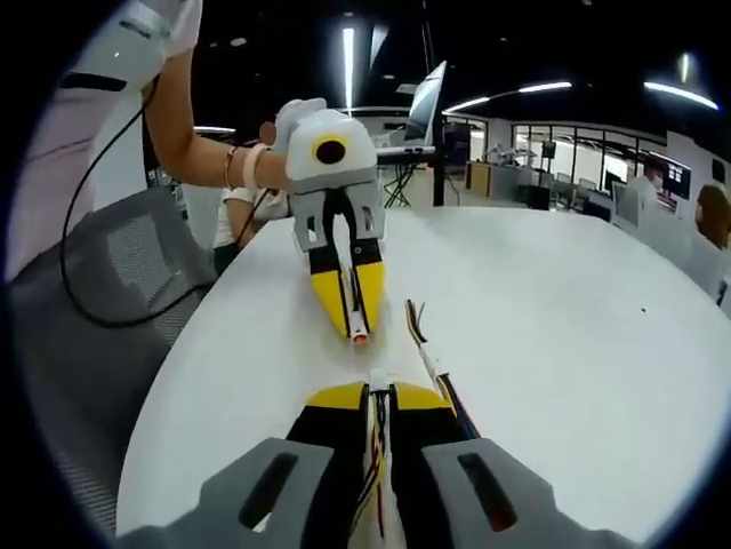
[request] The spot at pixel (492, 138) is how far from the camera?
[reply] Approx. 536.3 centimetres.
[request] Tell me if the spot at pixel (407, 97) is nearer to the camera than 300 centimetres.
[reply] No.
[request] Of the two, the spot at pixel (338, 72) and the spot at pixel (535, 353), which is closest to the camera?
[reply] The spot at pixel (535, 353).
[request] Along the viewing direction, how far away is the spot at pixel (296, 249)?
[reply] Approx. 38.0 centimetres.
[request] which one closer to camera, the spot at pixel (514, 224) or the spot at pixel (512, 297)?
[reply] The spot at pixel (512, 297).
